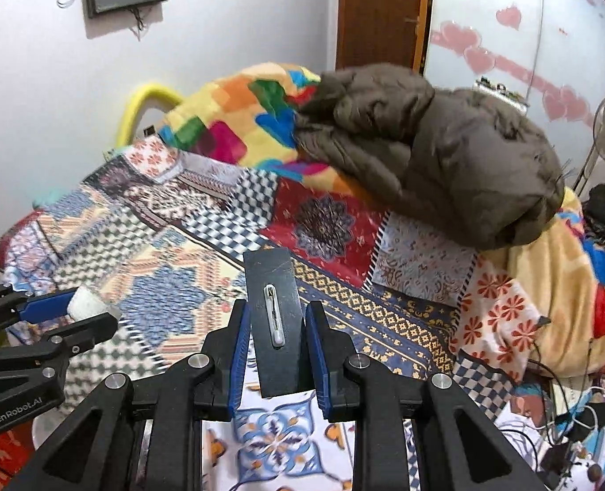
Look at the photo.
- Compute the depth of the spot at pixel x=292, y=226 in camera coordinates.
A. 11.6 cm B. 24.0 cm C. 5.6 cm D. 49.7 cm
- D. 49.7 cm
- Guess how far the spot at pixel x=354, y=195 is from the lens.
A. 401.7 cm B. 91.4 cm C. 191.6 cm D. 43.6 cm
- D. 43.6 cm
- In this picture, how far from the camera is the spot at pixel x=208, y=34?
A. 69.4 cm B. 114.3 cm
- B. 114.3 cm
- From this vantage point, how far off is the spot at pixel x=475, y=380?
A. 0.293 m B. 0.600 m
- A. 0.293 m
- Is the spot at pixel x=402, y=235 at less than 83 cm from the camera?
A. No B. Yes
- B. Yes
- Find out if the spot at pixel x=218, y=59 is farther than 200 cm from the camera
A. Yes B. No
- B. No
